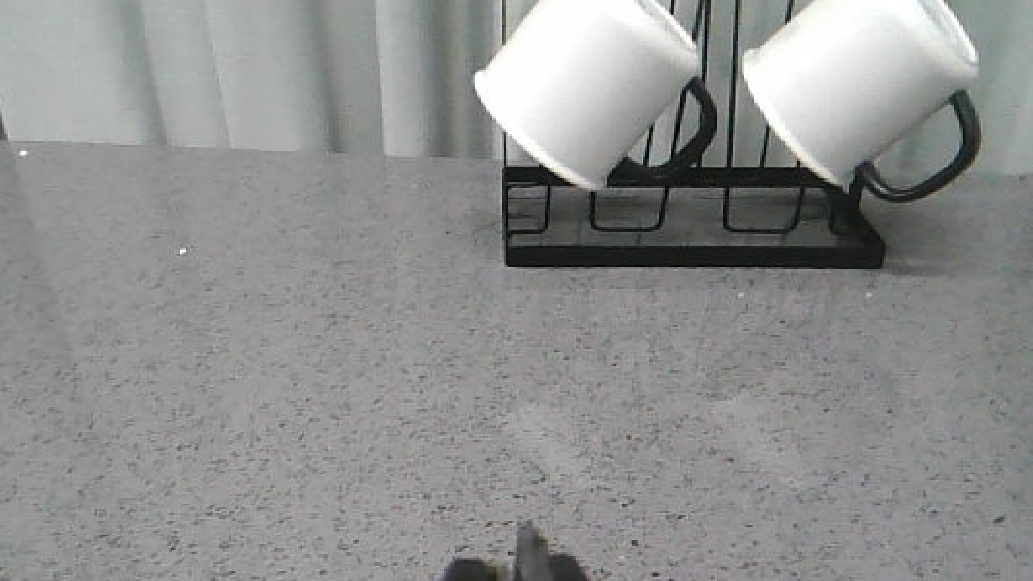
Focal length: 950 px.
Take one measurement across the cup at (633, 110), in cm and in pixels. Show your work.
Real size ≈ 12.3 cm
Opposite edges: (523, 19), (694, 161)
Size in the image = √((694 − 523)² + (161 − 19)²) = 222 px
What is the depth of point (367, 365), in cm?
48.0
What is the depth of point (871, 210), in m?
0.65
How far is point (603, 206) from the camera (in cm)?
63.8
